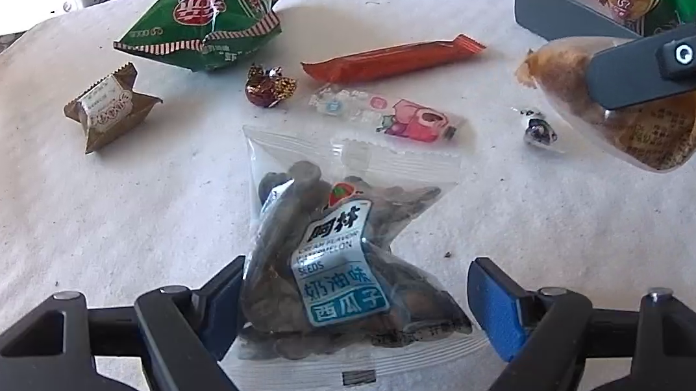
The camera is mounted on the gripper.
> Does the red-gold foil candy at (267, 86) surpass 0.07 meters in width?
no
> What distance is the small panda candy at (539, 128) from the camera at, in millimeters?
240 millimeters
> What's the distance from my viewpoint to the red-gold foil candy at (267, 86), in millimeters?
283 millimeters
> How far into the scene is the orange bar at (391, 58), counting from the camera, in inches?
12.2 inches
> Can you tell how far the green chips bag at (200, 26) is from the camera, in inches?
12.0 inches
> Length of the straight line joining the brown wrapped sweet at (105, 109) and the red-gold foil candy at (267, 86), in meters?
0.111 meters
